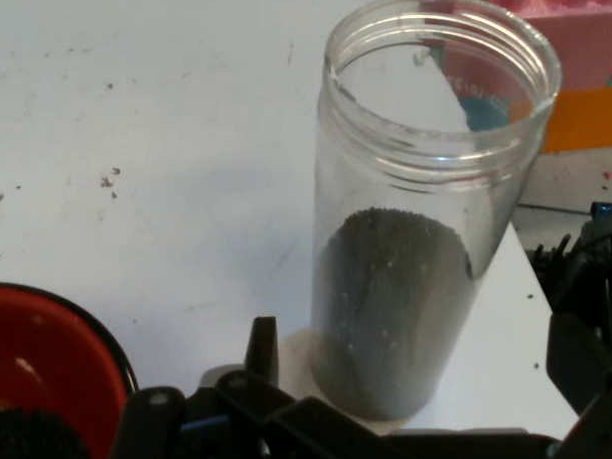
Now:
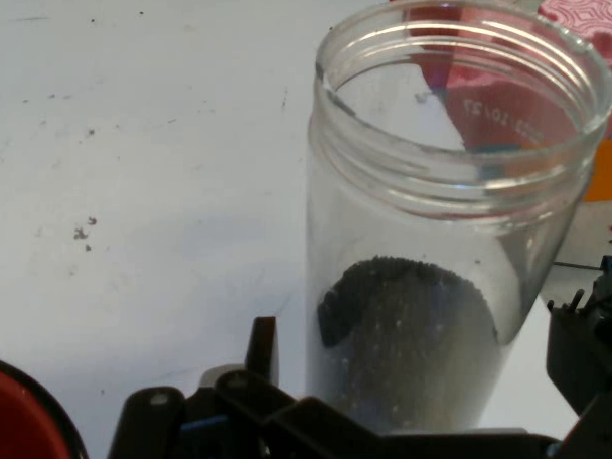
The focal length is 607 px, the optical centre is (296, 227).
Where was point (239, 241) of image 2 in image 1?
[250, 190]
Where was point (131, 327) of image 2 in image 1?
[156, 266]
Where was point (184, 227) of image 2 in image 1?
[200, 178]
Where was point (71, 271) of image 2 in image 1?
[100, 216]
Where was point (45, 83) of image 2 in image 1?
[63, 37]
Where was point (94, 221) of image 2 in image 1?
[118, 171]
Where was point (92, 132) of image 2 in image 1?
[110, 86]
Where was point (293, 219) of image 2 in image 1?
[299, 171]
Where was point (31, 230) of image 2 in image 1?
[61, 178]
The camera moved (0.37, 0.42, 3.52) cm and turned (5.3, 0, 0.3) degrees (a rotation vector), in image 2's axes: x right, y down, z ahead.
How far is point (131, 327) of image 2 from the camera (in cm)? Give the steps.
Same point in image 1: (156, 266)
Lens distortion: small
Without the rotation = (156, 266) rotated by (-5.3, 0, -0.3) degrees = (155, 324)
Disparity in x = 155 - 131 = 24 px
Pixels from centre = 155 - 296 = -141 px
Depth = (focal length × move right - pixels from centre × move ahead) / disparity = (607 × 0.37 - (-141) × 3.52) / 24 = (224.59 - (-496.32)) / 24 = 720.91 / 24 = 30.0 cm
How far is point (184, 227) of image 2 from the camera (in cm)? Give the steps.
Same point in image 1: (200, 178)
Lens distortion: small
Without the rotation = (200, 178) rotated by (-5.3, 0, -0.3) degrees = (200, 235)
Disparity in x = 200 - 184 = 16 px
Pixels from centre = 200 - 296 = -96 px
Depth = (focal length × move right - pixels from centre × move ahead) / disparity = (607 × 0.37 - (-96) × 3.52) / 16 = (224.59 - (-337.92)) / 16 = 562.51 / 16 = 35.2 cm
